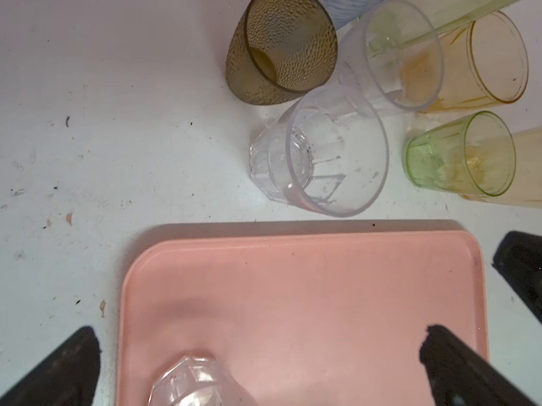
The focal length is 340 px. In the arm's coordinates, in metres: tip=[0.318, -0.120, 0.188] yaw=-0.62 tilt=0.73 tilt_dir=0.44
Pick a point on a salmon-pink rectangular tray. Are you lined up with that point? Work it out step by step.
Salmon-pink rectangular tray: at (313, 313)
Going straight down, the gripper lands at: (162, 266)
Error right in the image ≈ 0.132 m
Error up in the image ≈ -0.046 m
Image right, in the arm's axes = (cos(yaw), sin(yaw)) = (cos(-0.62), sin(-0.62)) = (0.814, -0.581)
Image up, in the arm's axes = (-sin(yaw), cos(yaw)) = (0.581, 0.814)
Move = error right × image right + error up × image up = 0.132 × (0.814, -0.581) + (-0.046) × (0.581, 0.814) = (0.081, -0.114) m
Goal = tip + move = (0.318, -0.120) + (0.081, -0.114) = (0.399, -0.234) m
Length of the move = √(0.081² + (-0.114)²) = 0.140 m
Lined up (within 0.02 m)? 0.140 ≥ 0.02, so no
